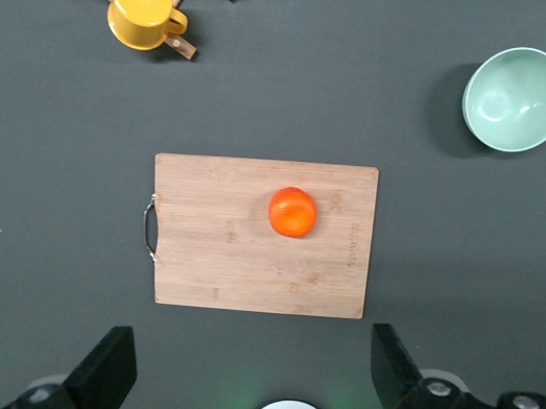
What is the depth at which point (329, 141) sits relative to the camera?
59.5cm

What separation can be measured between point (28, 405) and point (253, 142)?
20.46 inches

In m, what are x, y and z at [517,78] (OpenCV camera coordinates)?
(0.340, -0.175, 0.550)

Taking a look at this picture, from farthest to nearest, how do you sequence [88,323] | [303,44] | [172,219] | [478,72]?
[88,323]
[172,219]
[303,44]
[478,72]

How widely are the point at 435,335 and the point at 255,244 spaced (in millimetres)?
325

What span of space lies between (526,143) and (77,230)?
2.209ft

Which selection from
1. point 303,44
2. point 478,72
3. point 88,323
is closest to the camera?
point 478,72

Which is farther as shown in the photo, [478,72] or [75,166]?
[75,166]

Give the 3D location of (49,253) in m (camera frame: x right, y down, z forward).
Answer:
(-0.356, 0.077, 0.649)

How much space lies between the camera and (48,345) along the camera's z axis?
2.235ft

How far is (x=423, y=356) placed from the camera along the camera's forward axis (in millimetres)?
652

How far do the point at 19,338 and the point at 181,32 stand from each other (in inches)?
22.21

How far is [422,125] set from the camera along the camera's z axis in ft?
1.913

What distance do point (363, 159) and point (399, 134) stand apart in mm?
63

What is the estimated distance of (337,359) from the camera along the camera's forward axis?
0.660 m

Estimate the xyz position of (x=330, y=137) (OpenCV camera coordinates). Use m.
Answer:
(0.085, -0.099, 0.594)

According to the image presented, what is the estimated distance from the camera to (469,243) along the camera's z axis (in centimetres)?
61.2

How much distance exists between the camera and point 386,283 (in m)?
0.631

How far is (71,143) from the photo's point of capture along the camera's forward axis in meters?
0.614

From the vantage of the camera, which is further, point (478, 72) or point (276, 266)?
point (276, 266)

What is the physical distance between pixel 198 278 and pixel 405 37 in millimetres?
470

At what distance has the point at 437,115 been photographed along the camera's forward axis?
0.579 meters
